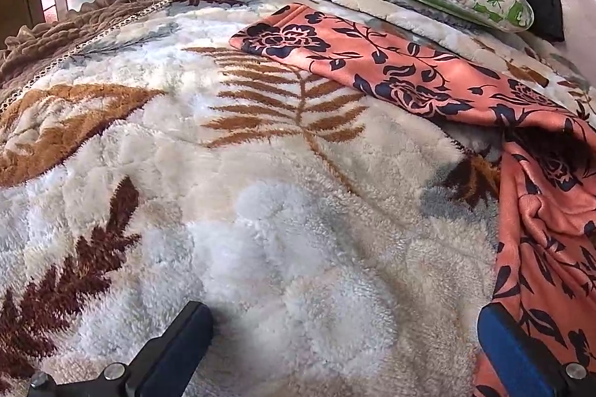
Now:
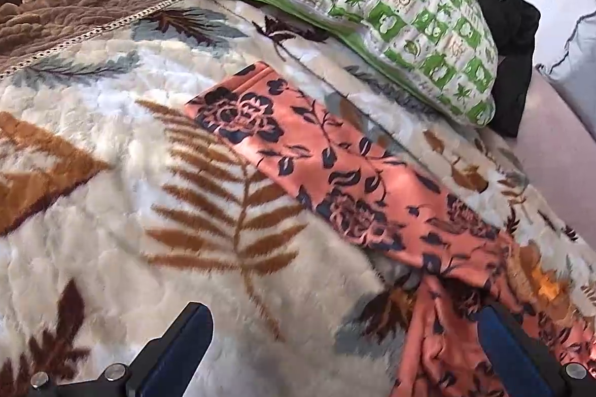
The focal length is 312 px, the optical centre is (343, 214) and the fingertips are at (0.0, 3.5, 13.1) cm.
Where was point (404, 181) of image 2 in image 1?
[460, 69]
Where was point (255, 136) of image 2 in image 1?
[302, 48]
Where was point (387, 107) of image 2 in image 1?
[427, 19]
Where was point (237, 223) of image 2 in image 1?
[297, 108]
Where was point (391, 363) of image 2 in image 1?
[490, 231]
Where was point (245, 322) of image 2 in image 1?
[310, 173]
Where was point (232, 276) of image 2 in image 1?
[293, 139]
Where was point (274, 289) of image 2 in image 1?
[343, 153]
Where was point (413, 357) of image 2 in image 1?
[512, 219]
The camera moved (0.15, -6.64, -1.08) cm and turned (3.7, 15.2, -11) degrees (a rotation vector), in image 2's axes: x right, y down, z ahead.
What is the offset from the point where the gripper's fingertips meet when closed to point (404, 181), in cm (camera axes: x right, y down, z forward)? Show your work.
Match in image 1: (460, 69)
Lens distortion: too large to triangulate
Estimated depth ≈ 28.7 cm
Right of the camera = (x − centre x) × depth ÷ focal length = (404 − 343) × 28.7 ÷ 312 = 5.6 cm
Down from the camera = (y − centre y) × depth ÷ focal length = (181 − 214) × 28.7 ÷ 312 = -3.0 cm
From the fingertips = (right, down, depth) − fingertips = (5.6, -3.0, 28.7) − (0.0, 3.5, 13.1) = (5.6, -6.5, 15.6) cm
If I closed now, would that point be between the fingertips? no
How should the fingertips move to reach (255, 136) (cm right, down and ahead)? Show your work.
Match in image 1: (302, 48)
Lens distortion: too large to triangulate
Estimated depth ≈ 22.7 cm
Right of the camera ≈ -6.7 cm
Down from the camera ≈ -6.0 cm
From the fingertips = (right, down, depth) − fingertips = (-6.7, -6.0, 22.7) − (0.0, 3.5, 13.1) = (-6.7, -9.5, 9.6) cm
If I closed now, would that point be between the fingertips? no
